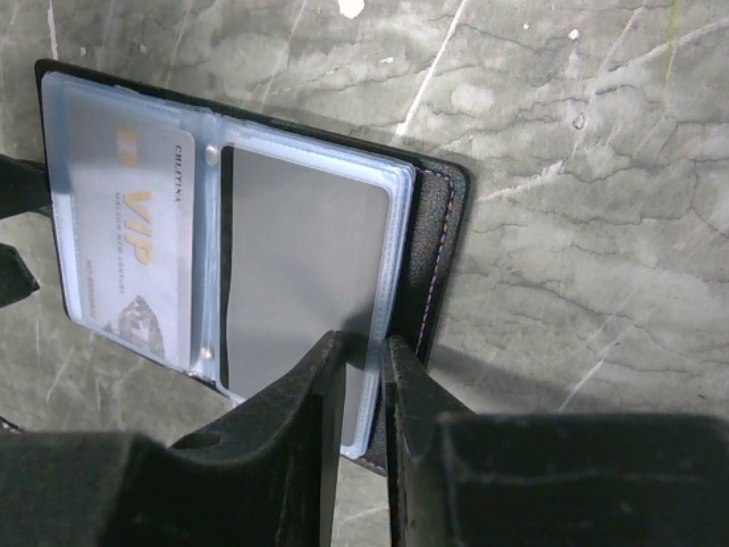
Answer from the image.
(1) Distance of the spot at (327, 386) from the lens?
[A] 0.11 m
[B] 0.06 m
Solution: [A]
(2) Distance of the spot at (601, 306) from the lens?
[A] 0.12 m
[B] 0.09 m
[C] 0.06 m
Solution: [A]
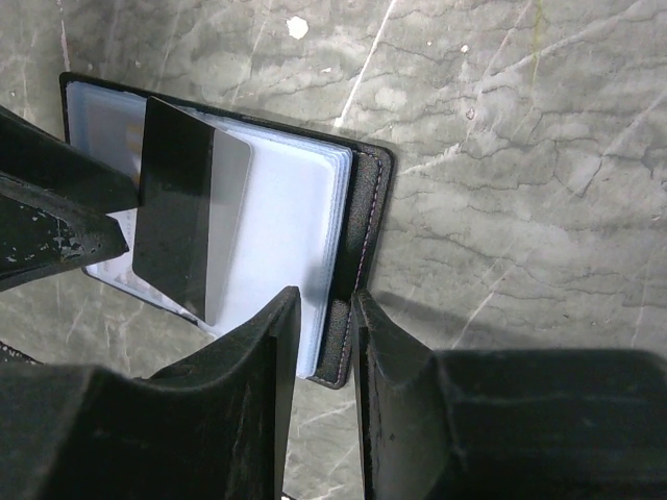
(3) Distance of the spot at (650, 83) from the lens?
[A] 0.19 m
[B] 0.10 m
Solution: [B]
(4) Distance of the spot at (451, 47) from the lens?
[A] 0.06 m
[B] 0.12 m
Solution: [B]
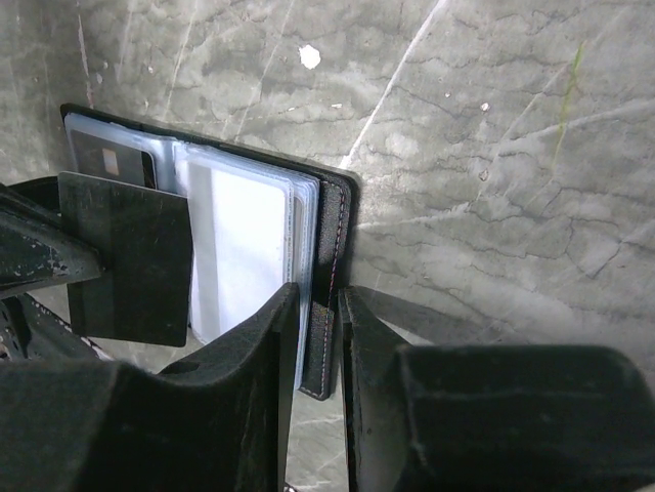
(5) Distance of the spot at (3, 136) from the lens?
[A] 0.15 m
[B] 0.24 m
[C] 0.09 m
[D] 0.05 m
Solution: [B]
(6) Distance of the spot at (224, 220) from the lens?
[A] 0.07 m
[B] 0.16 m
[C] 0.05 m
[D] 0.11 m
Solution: [B]
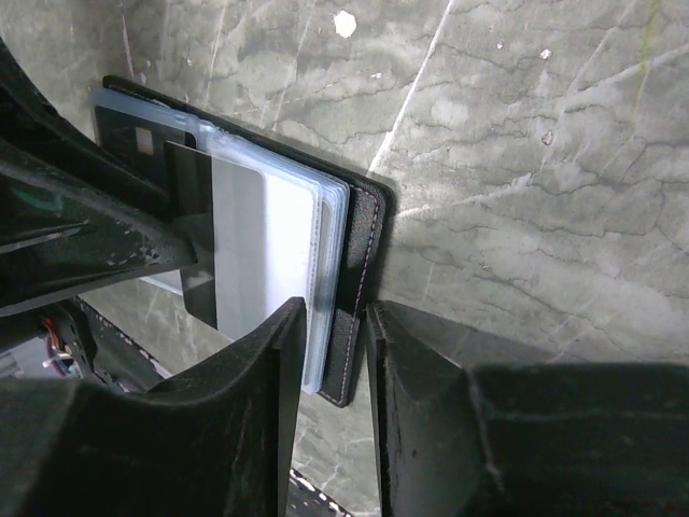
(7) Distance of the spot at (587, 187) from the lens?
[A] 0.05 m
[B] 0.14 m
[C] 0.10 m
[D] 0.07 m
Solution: [C]
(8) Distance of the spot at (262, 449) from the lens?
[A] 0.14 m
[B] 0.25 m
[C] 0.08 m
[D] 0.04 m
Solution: [C]
